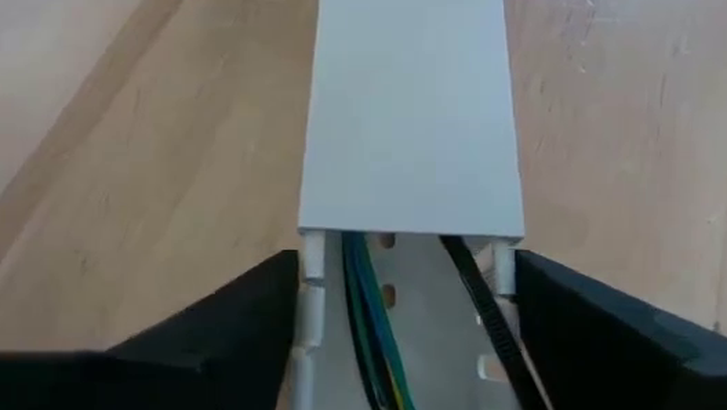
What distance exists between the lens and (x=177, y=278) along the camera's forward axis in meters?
0.140

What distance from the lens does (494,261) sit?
10.0cm

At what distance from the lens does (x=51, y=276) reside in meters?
0.138

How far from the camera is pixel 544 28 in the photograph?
18.2 cm

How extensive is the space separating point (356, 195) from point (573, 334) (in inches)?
1.86

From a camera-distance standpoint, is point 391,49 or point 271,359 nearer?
point 271,359

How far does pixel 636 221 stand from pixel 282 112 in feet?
0.426

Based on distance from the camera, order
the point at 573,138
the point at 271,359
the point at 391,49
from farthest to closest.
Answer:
the point at 573,138 > the point at 391,49 > the point at 271,359

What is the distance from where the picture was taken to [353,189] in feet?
0.309

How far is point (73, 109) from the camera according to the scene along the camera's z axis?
0.520 ft

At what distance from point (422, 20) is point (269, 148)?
7.3 cm

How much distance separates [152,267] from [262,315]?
0.081 metres

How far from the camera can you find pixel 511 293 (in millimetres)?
98

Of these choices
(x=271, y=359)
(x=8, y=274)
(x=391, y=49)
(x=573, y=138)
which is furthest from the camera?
(x=573, y=138)

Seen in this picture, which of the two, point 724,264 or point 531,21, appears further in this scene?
point 531,21

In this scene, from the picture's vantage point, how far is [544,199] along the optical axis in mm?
156

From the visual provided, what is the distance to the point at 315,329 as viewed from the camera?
0.315 feet

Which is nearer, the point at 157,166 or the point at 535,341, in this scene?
the point at 535,341

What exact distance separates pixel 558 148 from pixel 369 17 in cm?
9.2

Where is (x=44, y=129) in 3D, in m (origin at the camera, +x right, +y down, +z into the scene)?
(-0.114, -0.027, 0.155)

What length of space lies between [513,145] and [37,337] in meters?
0.146

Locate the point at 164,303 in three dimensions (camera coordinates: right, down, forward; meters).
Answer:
(-0.062, 0.030, 0.138)

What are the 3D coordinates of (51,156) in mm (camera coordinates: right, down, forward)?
(-109, -17, 152)
